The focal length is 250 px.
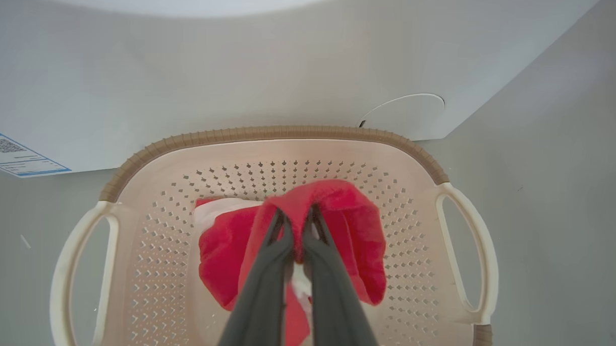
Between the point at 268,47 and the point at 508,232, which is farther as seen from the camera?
the point at 508,232

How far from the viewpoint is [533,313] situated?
376 mm

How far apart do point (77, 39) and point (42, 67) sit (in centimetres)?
6.3

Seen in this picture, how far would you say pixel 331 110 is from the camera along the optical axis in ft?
1.147

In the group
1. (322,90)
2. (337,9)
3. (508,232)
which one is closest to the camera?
(337,9)

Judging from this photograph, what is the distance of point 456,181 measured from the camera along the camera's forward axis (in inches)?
17.42

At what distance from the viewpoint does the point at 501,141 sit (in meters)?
0.492

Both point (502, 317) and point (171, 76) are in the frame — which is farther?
point (502, 317)

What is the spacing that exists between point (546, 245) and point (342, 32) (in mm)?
512

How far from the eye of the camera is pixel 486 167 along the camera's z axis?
46.5 centimetres

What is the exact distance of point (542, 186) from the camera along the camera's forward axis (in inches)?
18.47

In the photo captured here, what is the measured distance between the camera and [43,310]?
0.285 m

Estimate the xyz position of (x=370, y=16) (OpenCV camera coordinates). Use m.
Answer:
(0.054, -0.136, 0.217)

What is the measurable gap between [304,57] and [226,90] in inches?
4.00

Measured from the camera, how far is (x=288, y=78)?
0.930 feet

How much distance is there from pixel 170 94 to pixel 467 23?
0.319 m

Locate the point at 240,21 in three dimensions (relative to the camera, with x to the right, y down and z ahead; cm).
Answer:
(-5.7, -13.0, 21.2)
